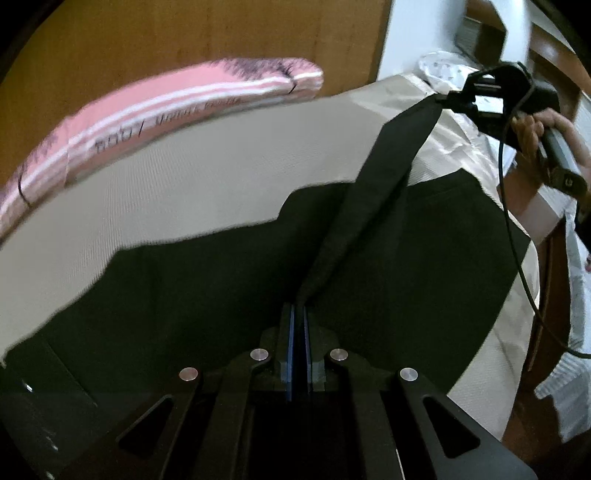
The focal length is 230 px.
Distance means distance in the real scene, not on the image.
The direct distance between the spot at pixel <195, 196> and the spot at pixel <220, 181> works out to 36 mm.
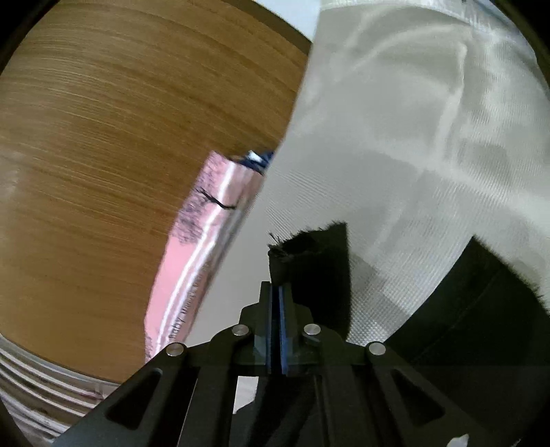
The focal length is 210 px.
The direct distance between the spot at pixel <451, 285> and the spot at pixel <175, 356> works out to 186 mm.
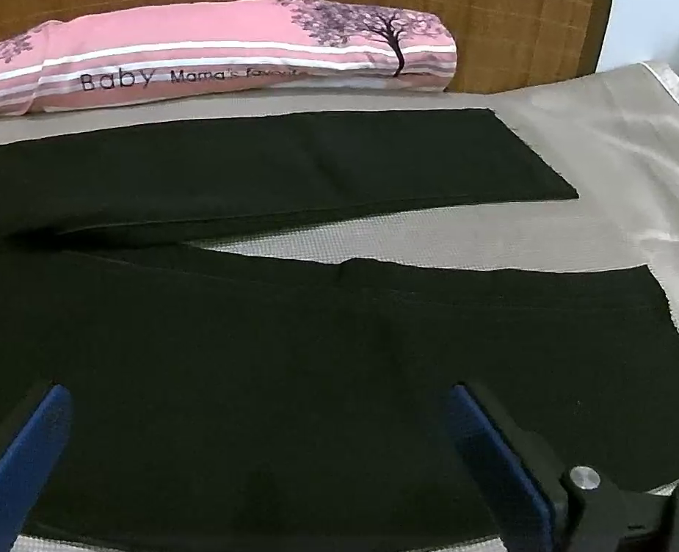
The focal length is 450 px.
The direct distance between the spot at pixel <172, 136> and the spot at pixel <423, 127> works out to 281 mm.
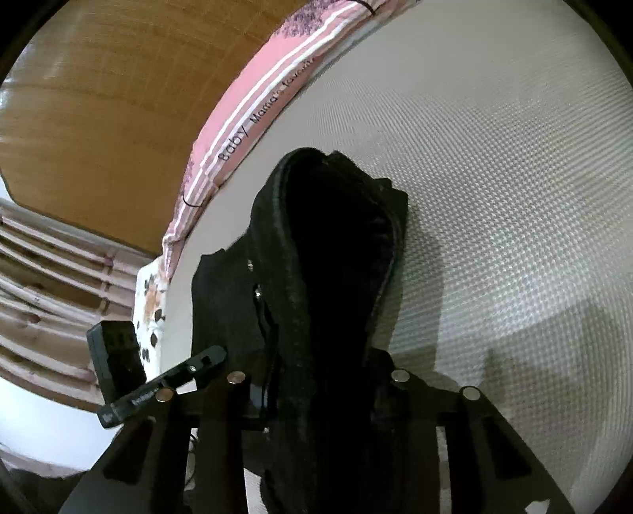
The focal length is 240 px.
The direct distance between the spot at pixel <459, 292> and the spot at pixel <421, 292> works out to 22 mm.
